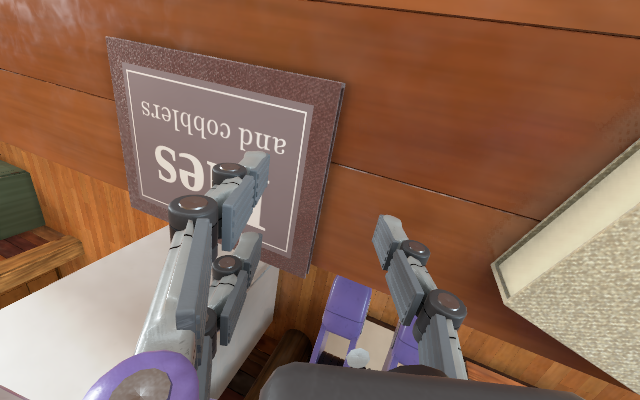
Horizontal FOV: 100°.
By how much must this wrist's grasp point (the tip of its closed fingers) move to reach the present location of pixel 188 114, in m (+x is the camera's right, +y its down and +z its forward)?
(-0.134, -0.107, 0.119)

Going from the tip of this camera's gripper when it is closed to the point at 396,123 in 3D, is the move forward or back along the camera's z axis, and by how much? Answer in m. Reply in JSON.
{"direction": "forward", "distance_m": 0.063}

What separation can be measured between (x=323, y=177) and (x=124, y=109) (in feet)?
0.806

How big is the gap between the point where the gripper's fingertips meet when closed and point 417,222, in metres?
0.121

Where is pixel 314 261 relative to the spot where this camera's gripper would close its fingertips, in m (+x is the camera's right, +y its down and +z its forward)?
(-0.007, 0.048, 0.143)

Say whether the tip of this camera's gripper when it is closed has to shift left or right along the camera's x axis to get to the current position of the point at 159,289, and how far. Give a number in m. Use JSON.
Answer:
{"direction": "left", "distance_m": 0.038}

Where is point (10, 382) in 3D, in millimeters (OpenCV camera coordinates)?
(-842, 496, 728)

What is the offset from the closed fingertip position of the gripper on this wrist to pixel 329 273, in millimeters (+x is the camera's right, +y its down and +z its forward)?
(52, 386, 1327)

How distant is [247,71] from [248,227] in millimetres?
157

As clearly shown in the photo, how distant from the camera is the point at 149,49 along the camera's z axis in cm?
26.2

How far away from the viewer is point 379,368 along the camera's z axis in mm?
1145

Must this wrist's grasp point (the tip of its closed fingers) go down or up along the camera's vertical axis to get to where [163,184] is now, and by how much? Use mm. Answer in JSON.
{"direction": "up", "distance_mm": 39}

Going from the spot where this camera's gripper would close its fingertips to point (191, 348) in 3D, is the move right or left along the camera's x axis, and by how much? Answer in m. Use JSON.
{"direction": "left", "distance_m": 0.026}

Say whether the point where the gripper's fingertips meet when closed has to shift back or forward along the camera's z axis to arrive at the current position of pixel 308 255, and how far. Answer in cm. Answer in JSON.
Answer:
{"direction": "forward", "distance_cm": 12.7}

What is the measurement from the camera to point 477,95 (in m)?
0.190

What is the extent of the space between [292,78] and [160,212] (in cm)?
24.8

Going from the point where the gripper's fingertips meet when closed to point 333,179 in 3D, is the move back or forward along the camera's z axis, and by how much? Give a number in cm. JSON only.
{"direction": "forward", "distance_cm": 10.0}

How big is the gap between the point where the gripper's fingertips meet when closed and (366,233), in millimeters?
117

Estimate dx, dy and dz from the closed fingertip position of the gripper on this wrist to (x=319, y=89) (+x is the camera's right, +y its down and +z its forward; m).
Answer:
(-0.001, -0.109, 0.063)

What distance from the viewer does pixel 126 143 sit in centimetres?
32.1
